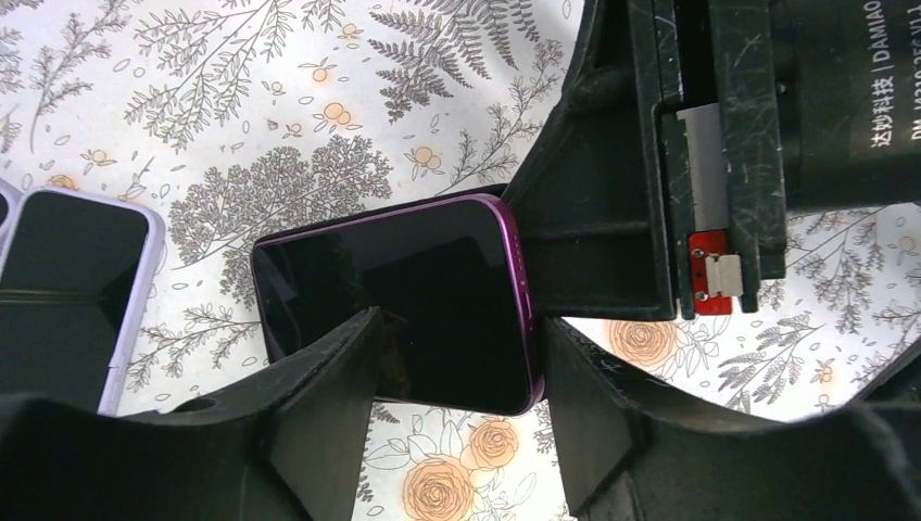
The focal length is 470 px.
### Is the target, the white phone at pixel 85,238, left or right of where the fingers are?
Left.

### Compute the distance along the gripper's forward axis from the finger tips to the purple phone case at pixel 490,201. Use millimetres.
21 mm.

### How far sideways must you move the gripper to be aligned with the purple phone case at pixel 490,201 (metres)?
Right: 0.010 m.

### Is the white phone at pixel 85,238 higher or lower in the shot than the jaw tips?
Higher.

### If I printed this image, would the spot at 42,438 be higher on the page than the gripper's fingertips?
No.

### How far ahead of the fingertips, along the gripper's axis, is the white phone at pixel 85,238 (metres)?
0.093 m.

